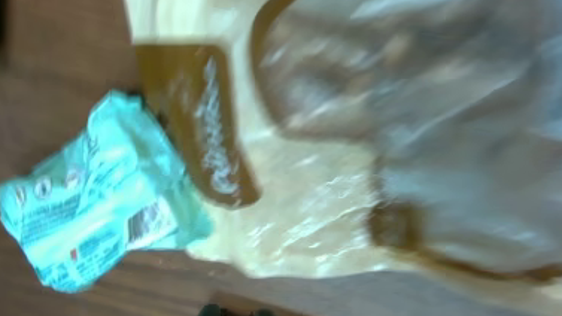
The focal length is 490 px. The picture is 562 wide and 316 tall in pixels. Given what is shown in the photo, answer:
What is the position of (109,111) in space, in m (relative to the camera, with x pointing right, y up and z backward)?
(-0.078, 0.021, -0.214)

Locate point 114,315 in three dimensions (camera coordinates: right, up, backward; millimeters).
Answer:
(-104, -98, -294)

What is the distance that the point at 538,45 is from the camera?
0.537 feet

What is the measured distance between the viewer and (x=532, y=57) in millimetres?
166

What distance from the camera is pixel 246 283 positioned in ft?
0.81

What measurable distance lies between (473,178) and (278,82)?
0.08 meters

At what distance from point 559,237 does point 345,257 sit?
8.0 cm

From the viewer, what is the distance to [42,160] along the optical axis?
0.27m

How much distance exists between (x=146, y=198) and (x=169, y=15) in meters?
0.08

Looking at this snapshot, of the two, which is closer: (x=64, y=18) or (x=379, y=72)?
(x=379, y=72)

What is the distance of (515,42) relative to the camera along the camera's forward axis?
16.6cm

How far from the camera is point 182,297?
0.872 ft

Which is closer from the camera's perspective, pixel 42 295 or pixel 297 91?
pixel 297 91

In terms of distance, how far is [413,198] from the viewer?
191mm

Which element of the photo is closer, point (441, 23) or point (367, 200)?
point (441, 23)

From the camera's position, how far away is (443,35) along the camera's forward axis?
171 mm

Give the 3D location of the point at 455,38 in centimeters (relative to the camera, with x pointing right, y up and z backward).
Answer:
(6.0, 4.2, -17.1)

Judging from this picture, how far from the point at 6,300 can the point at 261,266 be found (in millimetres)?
225

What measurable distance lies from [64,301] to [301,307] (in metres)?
0.17

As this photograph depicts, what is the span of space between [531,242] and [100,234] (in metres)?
0.19

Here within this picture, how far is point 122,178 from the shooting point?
8.64 inches

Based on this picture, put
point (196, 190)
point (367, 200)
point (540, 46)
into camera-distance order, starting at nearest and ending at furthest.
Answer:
point (540, 46), point (367, 200), point (196, 190)

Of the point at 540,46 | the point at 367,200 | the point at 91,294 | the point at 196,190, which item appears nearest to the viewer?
the point at 540,46
